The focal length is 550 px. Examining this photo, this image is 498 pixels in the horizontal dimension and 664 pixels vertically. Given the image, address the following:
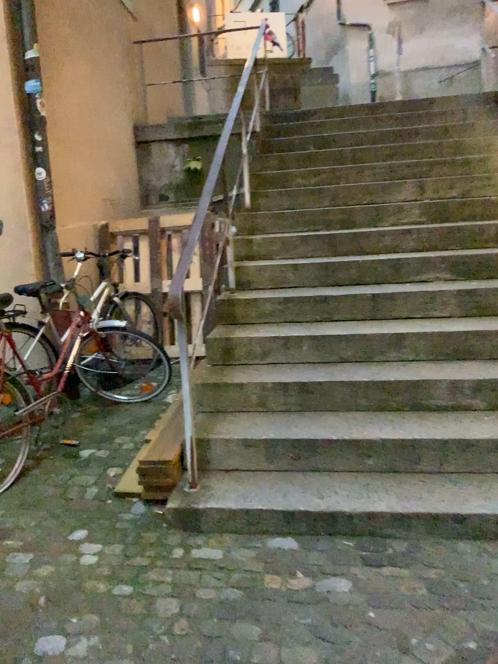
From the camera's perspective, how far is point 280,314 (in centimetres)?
331

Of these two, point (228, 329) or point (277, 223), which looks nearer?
point (228, 329)

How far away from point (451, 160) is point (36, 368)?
366cm

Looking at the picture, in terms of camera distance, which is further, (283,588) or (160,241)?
(160,241)

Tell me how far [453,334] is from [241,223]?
197cm

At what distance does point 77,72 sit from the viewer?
4.24 metres

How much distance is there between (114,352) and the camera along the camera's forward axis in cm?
354

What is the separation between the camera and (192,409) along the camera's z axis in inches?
110

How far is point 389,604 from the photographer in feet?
5.94

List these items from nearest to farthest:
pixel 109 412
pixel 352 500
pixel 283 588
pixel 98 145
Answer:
pixel 283 588 < pixel 352 500 < pixel 109 412 < pixel 98 145

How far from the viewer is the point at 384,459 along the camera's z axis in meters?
2.43

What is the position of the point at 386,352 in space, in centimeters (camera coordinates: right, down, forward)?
(73, 15, 291)

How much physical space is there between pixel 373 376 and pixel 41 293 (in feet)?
7.39

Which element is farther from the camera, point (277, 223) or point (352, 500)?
point (277, 223)

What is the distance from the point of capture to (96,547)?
2205 millimetres

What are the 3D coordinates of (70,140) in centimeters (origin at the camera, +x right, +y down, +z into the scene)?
(-133, -138, 411)

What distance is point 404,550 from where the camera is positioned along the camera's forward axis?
205 centimetres

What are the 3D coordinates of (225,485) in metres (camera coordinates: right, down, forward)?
(-0.10, 0.71, 2.42)

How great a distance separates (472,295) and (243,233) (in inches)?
68.6

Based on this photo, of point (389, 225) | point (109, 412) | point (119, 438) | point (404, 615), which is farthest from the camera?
point (389, 225)

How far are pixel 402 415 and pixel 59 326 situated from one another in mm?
2344

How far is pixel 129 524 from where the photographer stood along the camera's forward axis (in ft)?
7.69

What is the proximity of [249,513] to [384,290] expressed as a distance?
5.47 ft
